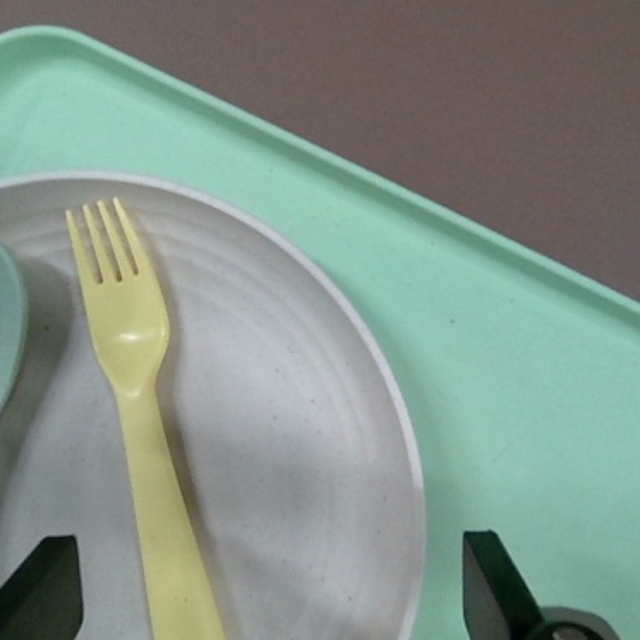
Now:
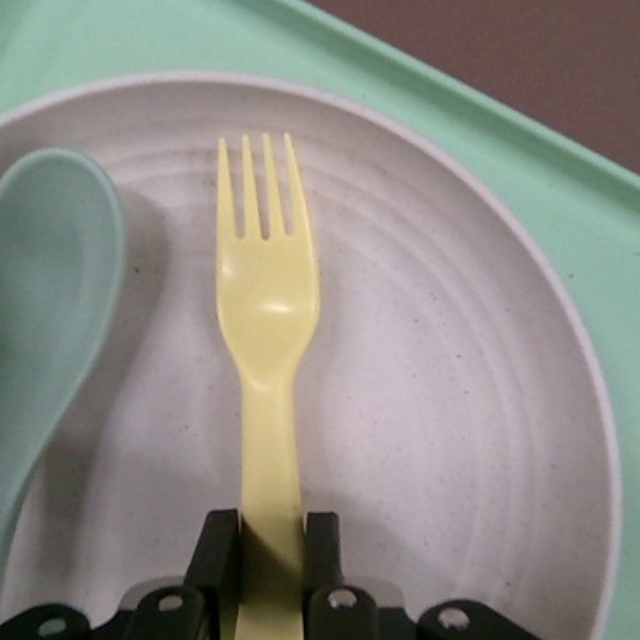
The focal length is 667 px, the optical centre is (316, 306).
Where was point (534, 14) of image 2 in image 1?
[423, 99]
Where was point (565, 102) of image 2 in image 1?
[451, 174]
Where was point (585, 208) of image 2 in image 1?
[468, 267]
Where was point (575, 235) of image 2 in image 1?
[459, 291]
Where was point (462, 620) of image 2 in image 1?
on the gripper
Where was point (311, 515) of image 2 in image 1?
on the gripper
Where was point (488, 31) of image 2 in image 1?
[383, 115]
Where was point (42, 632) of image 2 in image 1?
on the gripper
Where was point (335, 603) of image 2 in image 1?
on the gripper
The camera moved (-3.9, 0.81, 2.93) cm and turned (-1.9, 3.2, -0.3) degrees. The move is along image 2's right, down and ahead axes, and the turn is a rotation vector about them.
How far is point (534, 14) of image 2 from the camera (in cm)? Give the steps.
Same point in image 1: (423, 99)
Lens distortion: small
With the camera's turn undone = (423, 99) rotated by (1.9, -3.2, 0.3) degrees = (387, 77)
Parallax in x = 387 - 534 = -147 px
Pixels from centre = 387 - 316 = 71 px
Depth = (focal length * move right - pixels from centre * move ahead) / parallax = (667 * (-3.9) - 71 * 2.93) / (-147) = (-2601.3 - 208.03) / (-147) = -2809.33 / (-147) = 19.1 cm
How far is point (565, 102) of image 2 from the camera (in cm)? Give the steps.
Same point in image 1: (451, 174)
Lens distortion: small
With the camera's turn undone = (451, 174) rotated by (1.9, -3.2, 0.3) degrees = (414, 153)
Parallax in x = 414 - 565 = -151 px
Pixels from centre = 414 - 316 = 98 px
Depth = (focal length * move right - pixels from centre * move ahead) / parallax = (667 * (-3.9) - 98 * 2.93) / (-151) = (-2601.3 - 287.14) / (-151) = -2888.44 / (-151) = 19.1 cm
